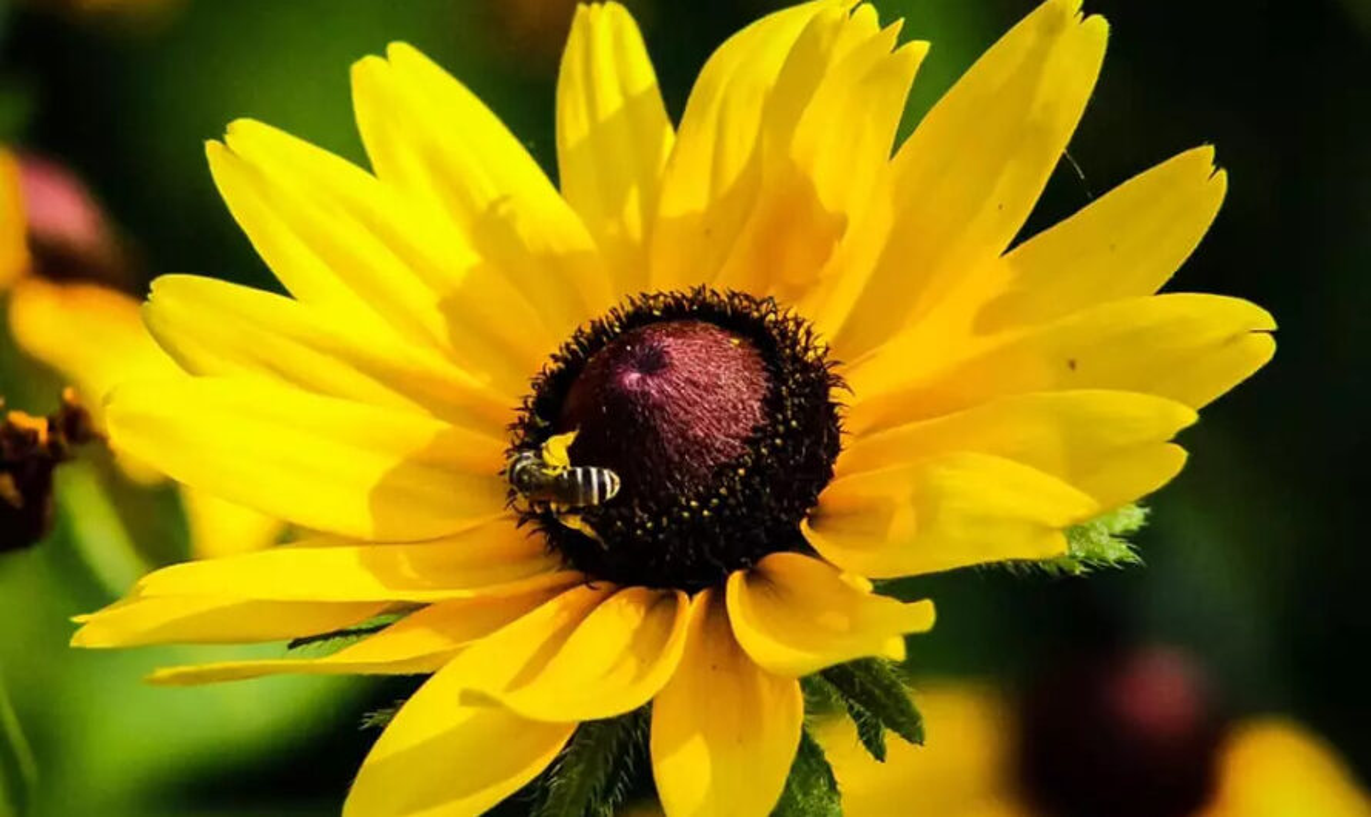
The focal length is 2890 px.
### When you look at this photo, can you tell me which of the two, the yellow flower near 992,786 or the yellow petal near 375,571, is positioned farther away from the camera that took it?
The yellow flower.

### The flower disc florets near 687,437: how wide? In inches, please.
~0.8 in.

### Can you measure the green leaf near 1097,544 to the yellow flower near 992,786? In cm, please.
~7.9 cm.

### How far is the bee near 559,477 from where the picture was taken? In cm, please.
~17.3 cm.

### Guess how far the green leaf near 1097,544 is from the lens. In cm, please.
~16.7 cm.

